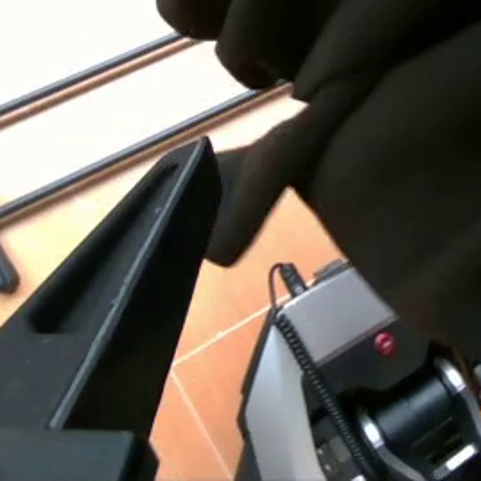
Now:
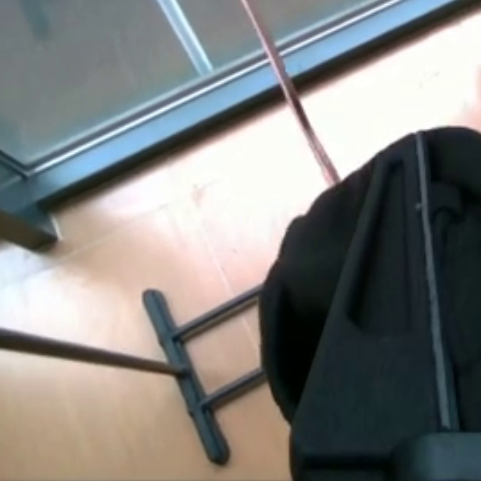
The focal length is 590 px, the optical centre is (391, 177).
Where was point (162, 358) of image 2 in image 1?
out of view
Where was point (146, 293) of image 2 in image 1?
out of view
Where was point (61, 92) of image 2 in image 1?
out of view
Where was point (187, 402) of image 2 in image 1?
out of view
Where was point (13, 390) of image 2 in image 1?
out of view
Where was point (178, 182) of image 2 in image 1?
out of view
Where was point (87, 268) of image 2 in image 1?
out of view
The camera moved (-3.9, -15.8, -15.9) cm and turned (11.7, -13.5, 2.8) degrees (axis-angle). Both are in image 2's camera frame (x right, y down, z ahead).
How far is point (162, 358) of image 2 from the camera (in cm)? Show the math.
Match in image 1: out of view, so can't triangulate
Depth by eye ≈ 124.4 cm
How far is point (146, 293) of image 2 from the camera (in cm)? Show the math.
Match in image 1: out of view, so can't triangulate
Depth by eye ≈ 125.3 cm
